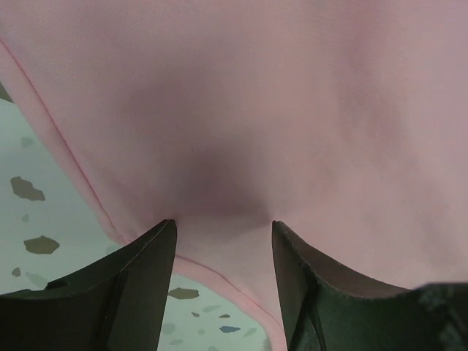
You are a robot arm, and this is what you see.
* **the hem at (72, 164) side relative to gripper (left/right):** left
